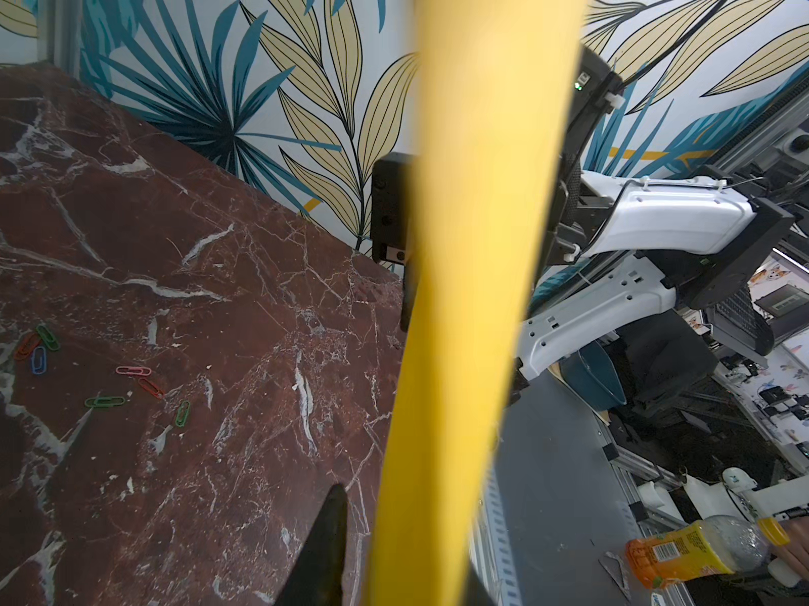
(1) Based on this photo, does the end effector appear left of the pink paperclip at (136, 371)?
a. No
b. Yes
Solution: a
(2) The green paperclip at (49, 339) to the right of fingertips?
a. Yes
b. No
Solution: b
